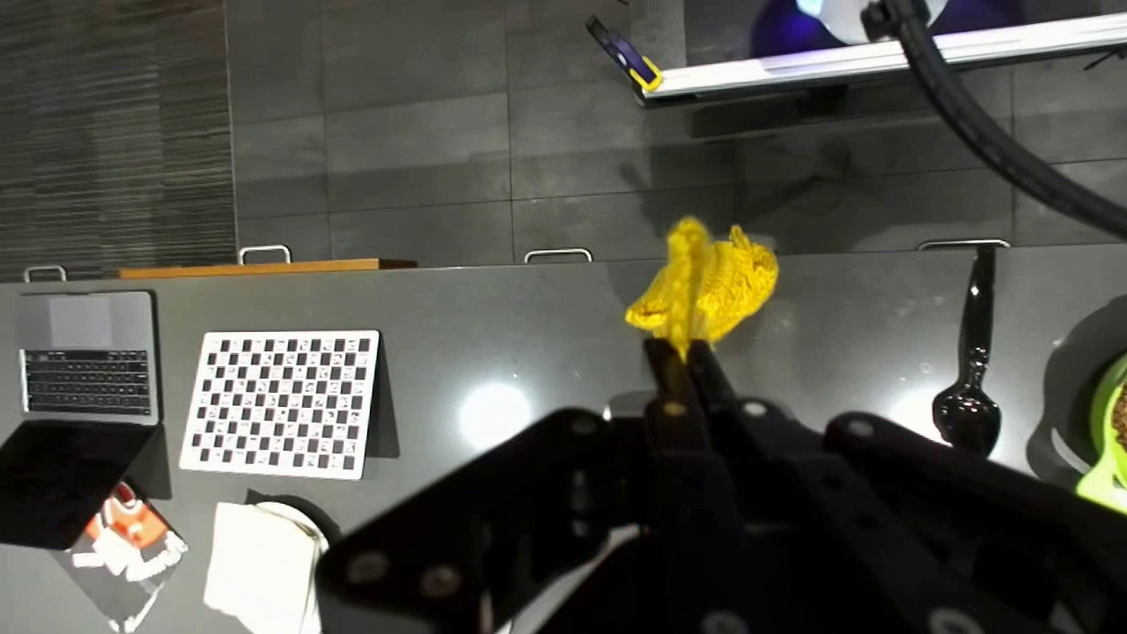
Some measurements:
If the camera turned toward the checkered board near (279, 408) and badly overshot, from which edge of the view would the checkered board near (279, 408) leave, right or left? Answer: Right.
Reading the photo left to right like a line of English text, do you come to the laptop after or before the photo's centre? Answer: Before.
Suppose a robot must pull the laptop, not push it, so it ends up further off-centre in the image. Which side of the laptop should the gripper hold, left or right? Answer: Left.
